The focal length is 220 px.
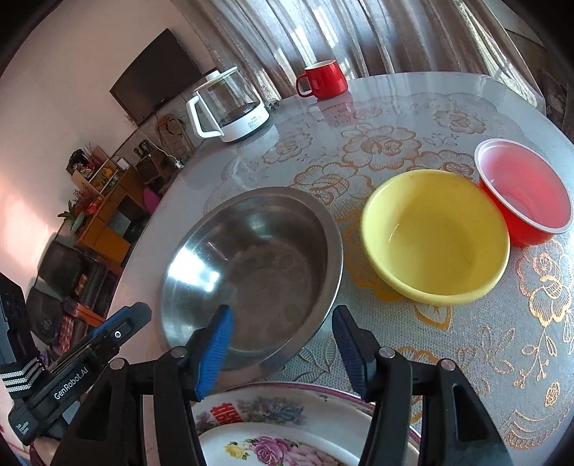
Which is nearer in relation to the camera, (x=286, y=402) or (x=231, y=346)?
(x=286, y=402)

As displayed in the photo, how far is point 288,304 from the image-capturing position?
0.616 ft

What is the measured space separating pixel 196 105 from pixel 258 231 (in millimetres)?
380

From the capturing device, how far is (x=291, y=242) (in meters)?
0.209

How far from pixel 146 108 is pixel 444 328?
8.228 feet

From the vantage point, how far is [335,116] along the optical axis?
34.9 centimetres

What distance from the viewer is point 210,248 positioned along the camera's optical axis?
0.218m

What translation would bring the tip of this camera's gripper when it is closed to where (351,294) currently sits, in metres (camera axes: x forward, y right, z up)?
(0.039, 0.054, 0.001)

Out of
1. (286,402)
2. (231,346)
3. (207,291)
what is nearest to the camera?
(286,402)

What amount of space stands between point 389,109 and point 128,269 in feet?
1.937

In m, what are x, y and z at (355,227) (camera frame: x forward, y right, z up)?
(0.202, 0.070, 0.022)

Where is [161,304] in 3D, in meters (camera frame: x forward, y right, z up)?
(0.180, -0.114, -0.051)

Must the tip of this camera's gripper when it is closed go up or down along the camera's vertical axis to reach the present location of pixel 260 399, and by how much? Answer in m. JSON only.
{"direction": "down", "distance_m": 0.054}

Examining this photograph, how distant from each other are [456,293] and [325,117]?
375mm

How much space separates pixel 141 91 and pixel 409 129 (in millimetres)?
2320

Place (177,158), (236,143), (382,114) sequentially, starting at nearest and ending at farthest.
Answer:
1. (382,114)
2. (236,143)
3. (177,158)

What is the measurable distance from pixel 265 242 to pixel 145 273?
258mm

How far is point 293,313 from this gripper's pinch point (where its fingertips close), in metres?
0.055

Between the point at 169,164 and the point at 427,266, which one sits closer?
the point at 427,266

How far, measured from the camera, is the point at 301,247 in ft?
0.669

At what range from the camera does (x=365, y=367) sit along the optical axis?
0.225 feet

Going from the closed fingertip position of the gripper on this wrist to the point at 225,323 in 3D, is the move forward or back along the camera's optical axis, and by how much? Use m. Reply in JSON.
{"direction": "back", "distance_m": 0.024}

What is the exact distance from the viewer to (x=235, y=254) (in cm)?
22.1

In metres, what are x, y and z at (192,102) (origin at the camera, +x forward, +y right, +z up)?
(0.368, -0.194, 0.319)

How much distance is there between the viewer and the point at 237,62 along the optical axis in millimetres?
1177

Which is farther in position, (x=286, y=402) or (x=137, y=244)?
(x=137, y=244)

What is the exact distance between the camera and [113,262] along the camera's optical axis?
1997mm
